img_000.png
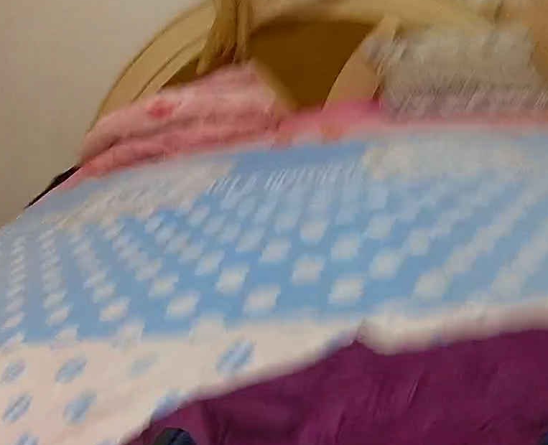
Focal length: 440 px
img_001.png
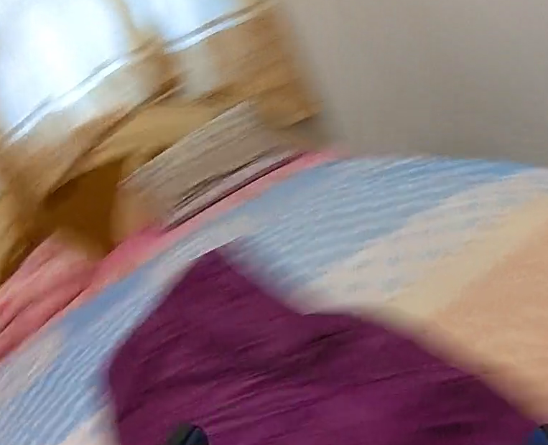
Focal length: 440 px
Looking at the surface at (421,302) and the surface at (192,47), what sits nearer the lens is the surface at (421,302).
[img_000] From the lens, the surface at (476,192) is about 54.2 cm away.
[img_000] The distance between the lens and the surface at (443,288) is 33.9 cm.
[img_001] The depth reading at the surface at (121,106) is 170.6 cm.
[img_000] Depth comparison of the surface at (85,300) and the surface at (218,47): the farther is the surface at (218,47).
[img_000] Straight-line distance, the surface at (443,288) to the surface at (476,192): 25.8 cm.
